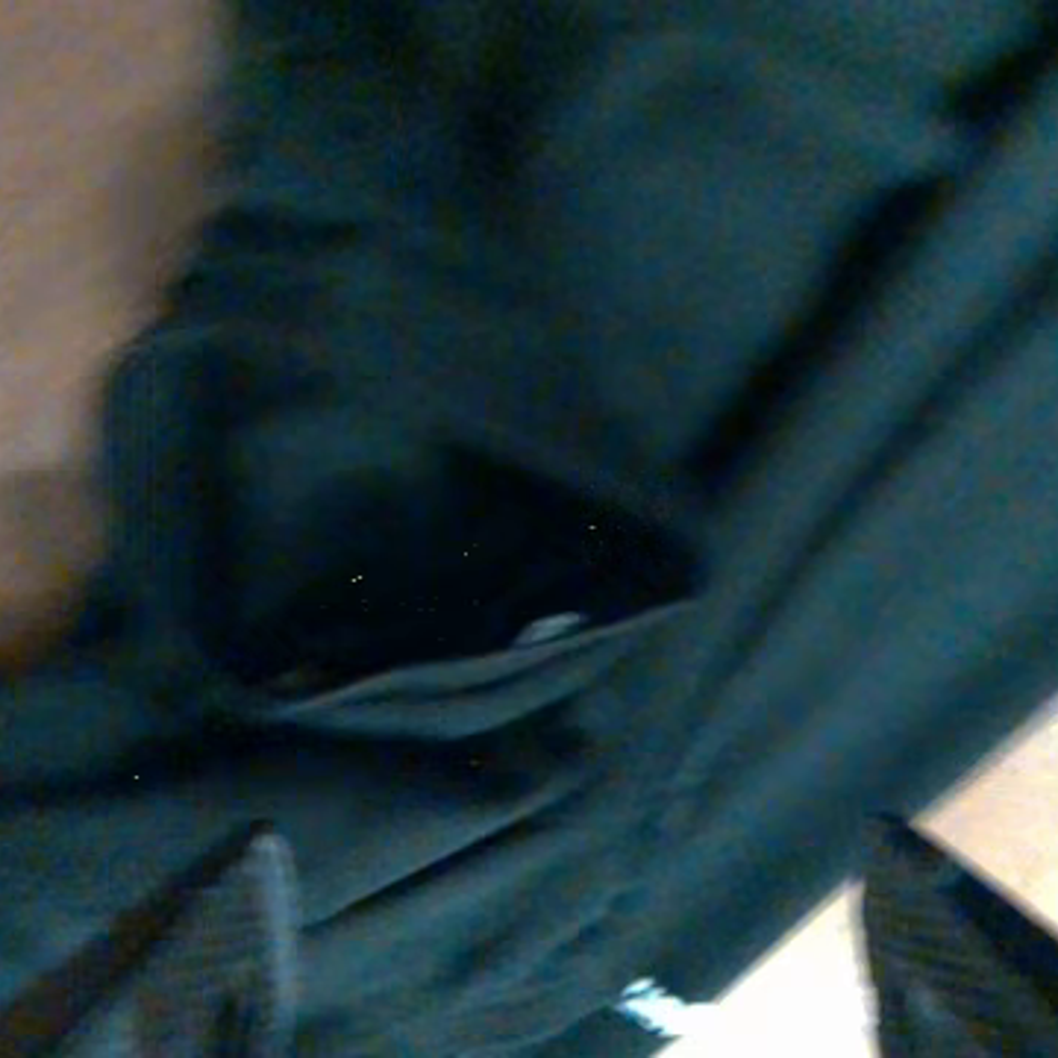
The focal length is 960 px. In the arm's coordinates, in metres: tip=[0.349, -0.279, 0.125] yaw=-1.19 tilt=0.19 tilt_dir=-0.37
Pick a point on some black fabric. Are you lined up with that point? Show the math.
Black fabric: pixel (1021, 251)
Going straight down, the gripper lands at: (510, 519)
Offset right in the image: about 0.112 m
Offset up in the image: about 0.055 m
Image right, in the arm's axes = (cos(yaw), sin(yaw)) = (cos(-1.19), sin(-1.19)) = (0.372, -0.928)
Image up, in the arm's axes = (-sin(yaw), cos(yaw)) = (0.928, 0.372)
Move = offset right * image right + offset up * image up = 0.112 * (0.372, -0.928) + 0.055 * (0.928, 0.372) = (0.093, -0.083) m
Target = tip + move = (0.349, -0.279) + (0.093, -0.083) = (0.442, -0.362) m
Length of the move = sqrt(0.093^2 + (-0.083)^2) = 0.125 m
Lined up (within 0.02 m)? 0.125 >= 0.02, so no
